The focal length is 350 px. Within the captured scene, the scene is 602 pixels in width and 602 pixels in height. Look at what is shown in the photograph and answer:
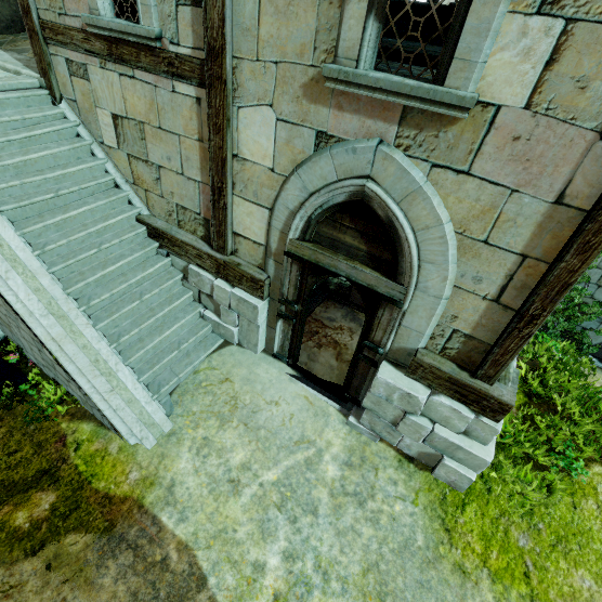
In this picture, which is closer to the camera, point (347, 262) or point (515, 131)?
point (515, 131)

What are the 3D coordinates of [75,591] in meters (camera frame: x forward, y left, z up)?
(3.96, 2.55, -3.26)

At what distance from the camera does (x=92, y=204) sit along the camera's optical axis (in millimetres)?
5824

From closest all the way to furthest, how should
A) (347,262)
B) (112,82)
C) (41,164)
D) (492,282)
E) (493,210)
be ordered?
1. (493,210)
2. (492,282)
3. (347,262)
4. (112,82)
5. (41,164)

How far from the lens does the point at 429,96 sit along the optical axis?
122 inches

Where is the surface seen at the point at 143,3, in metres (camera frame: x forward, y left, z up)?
(4.14, 1.98, 3.74)

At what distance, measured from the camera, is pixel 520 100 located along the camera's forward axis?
2.89m

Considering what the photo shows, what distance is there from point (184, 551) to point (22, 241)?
4.77 metres

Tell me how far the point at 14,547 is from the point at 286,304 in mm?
4519

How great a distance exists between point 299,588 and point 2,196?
6829 mm

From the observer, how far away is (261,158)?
4.50 m

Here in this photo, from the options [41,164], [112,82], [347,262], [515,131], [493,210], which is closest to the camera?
[515,131]

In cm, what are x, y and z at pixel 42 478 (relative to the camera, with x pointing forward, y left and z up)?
(473, 354, -241)

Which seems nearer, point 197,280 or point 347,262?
point 347,262

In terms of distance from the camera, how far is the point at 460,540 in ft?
16.0

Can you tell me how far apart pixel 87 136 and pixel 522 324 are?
295 inches

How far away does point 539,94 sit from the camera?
2808 mm

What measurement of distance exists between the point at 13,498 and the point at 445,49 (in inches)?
279

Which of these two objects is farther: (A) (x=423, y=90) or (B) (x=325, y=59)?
(B) (x=325, y=59)

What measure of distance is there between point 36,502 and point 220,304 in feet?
12.0

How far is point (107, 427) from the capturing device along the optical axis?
535 cm

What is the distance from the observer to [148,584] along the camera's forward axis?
4095mm

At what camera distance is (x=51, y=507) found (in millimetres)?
4499
